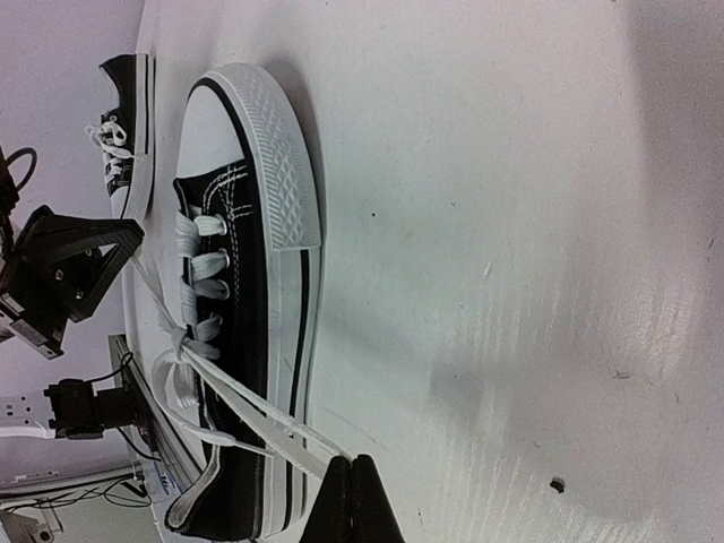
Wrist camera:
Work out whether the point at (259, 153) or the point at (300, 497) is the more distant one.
the point at (300, 497)
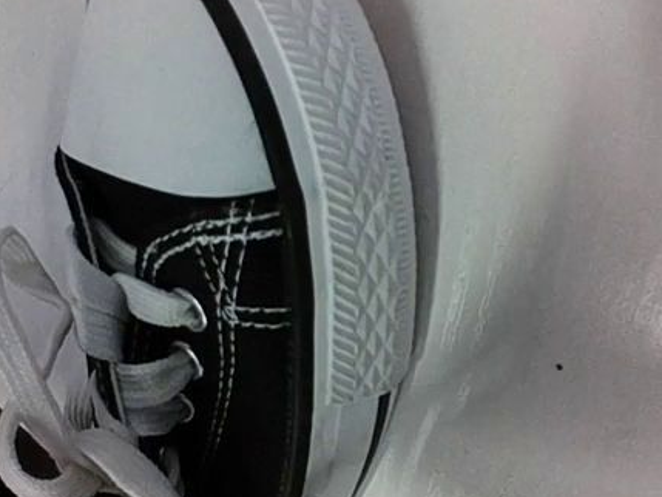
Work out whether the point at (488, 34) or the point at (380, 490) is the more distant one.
the point at (380, 490)
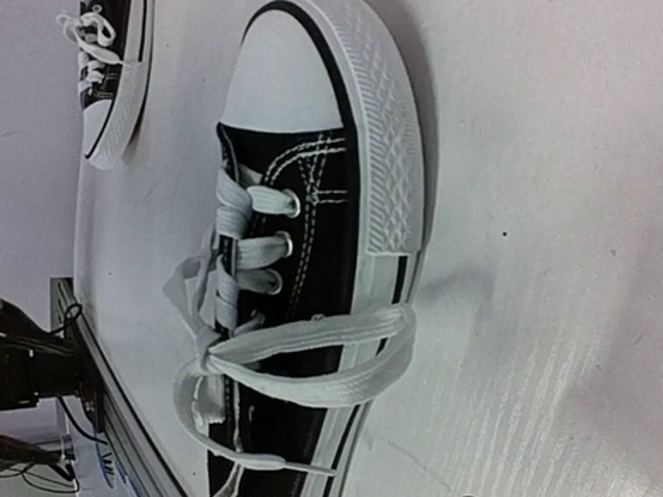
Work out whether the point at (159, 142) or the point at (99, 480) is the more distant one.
the point at (99, 480)
